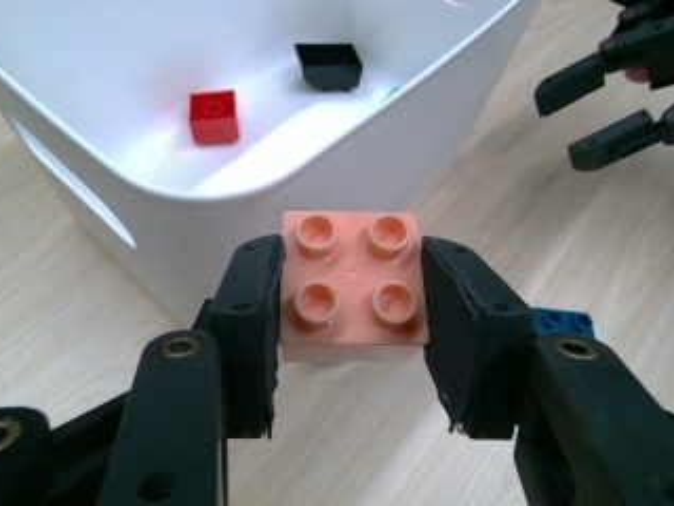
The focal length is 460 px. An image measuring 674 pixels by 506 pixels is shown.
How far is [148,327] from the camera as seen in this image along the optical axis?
25.1 centimetres

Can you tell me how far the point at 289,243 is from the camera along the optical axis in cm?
9.8

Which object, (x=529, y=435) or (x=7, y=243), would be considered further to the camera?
(x=7, y=243)

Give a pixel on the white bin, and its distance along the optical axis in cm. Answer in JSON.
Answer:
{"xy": [215, 199], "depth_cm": 12.0}

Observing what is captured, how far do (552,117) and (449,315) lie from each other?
36.5cm

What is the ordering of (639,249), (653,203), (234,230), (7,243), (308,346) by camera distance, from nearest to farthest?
1. (308,346)
2. (234,230)
3. (7,243)
4. (639,249)
5. (653,203)

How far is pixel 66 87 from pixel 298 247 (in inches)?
8.54

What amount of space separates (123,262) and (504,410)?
0.23 m

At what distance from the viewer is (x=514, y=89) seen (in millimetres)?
396

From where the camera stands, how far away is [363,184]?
7.41 inches

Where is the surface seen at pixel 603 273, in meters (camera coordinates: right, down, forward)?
(0.174, 0.013, 0.307)

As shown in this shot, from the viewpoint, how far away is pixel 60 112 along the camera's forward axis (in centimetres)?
24.1

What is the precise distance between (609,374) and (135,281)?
256 mm

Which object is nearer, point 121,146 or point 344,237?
point 344,237

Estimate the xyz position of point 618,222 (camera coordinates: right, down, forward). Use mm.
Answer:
(198, -22, 332)

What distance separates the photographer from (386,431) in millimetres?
239

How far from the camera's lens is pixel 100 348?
242mm

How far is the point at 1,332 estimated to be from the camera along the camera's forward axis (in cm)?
23.9
